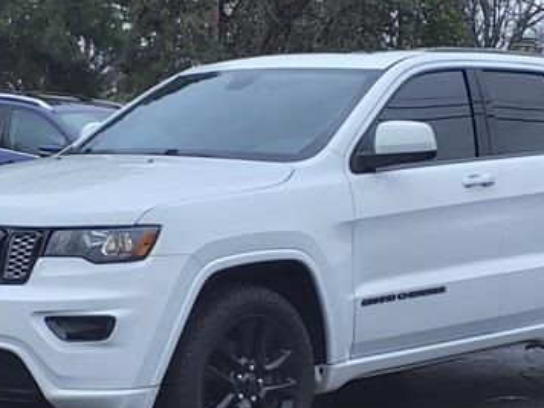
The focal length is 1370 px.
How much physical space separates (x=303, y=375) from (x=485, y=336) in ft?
4.29

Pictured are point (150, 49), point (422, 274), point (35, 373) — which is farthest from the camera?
point (150, 49)

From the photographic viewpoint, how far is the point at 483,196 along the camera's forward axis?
262 inches

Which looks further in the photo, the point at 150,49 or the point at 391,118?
the point at 150,49

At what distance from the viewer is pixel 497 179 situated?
675cm

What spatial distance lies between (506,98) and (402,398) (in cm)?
176

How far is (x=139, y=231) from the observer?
17.2 feet

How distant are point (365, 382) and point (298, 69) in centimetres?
212

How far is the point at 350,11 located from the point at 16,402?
18606 millimetres

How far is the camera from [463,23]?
84.0 ft

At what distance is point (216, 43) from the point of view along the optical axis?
25.3 meters

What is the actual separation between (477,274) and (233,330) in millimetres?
1531

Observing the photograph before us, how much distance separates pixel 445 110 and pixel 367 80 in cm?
50

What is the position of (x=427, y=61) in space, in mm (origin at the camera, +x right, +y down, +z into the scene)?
(762, -697, 6780)

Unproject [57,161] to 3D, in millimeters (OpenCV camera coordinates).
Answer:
(-1024, -204, 6542)

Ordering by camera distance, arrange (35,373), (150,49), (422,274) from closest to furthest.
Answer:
(35,373) < (422,274) < (150,49)

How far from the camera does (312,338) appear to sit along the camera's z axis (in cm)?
596

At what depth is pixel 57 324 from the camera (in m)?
5.19

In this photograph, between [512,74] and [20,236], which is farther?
[512,74]

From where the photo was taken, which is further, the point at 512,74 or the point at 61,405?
the point at 512,74

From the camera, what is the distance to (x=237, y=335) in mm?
5619

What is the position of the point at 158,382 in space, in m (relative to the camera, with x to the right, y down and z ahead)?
(-0.44, 0.69, 5.28)

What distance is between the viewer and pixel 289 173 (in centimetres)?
587
